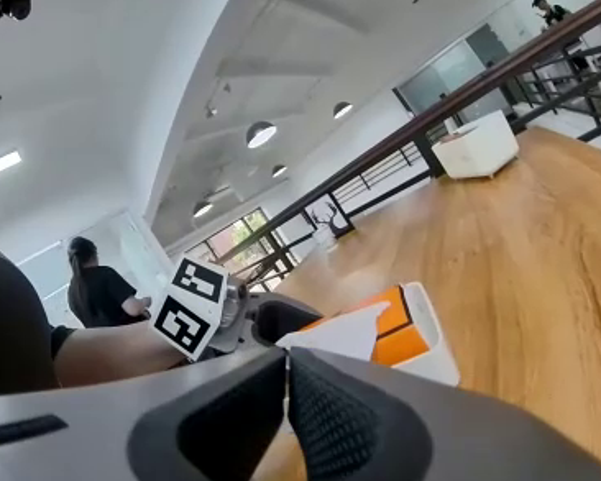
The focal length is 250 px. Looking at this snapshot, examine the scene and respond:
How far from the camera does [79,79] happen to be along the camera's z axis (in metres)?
1.91

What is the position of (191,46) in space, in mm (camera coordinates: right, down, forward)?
(-759, -1368, 1364)

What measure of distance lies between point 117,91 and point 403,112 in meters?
6.24

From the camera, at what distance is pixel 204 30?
123.2 centimetres

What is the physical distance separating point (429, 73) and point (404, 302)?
7.44m

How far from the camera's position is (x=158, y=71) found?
1.70 m

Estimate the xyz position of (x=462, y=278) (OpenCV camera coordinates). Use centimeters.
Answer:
(23.4, 5.6, 32.6)

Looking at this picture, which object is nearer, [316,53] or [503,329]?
[503,329]

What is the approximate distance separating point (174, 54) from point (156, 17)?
0.46 metres

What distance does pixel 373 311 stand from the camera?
9.28 inches

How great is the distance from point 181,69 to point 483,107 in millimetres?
5777

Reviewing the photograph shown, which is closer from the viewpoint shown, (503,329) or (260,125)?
(503,329)

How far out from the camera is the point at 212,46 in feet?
4.35

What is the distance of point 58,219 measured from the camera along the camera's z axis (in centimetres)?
247.5

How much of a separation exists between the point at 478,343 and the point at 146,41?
2.82 metres

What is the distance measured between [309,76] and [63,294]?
6165 mm

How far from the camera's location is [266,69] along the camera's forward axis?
13.820 ft

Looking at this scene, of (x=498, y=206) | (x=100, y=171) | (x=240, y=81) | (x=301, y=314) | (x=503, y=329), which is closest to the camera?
(x=503, y=329)

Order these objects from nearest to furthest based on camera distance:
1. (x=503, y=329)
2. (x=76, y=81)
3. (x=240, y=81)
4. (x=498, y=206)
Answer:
(x=503, y=329) < (x=498, y=206) < (x=76, y=81) < (x=240, y=81)

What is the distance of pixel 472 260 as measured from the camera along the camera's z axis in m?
0.34

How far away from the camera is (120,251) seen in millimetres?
2976

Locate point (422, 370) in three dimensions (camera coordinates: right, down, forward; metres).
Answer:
(0.107, 0.113, 0.193)

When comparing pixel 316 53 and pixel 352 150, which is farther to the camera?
pixel 352 150
